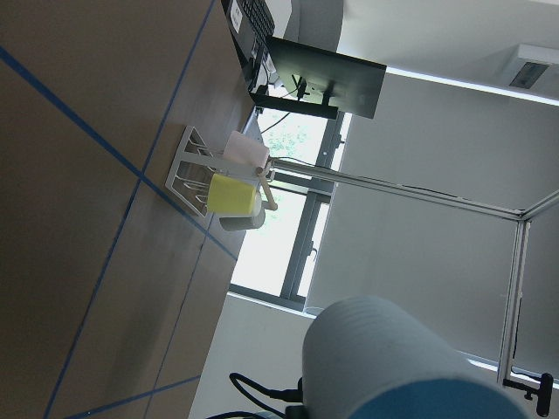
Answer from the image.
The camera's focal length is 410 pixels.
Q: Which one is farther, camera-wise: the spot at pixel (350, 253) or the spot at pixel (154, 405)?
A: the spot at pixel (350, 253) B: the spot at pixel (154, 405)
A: A: the spot at pixel (350, 253)
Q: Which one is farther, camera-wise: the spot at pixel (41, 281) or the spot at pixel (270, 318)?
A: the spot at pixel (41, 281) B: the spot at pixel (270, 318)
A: B: the spot at pixel (270, 318)
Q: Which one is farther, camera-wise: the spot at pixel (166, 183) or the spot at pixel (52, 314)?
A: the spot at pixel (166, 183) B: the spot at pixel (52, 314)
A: A: the spot at pixel (166, 183)
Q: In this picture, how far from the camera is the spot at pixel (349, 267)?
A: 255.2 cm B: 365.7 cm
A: A: 255.2 cm
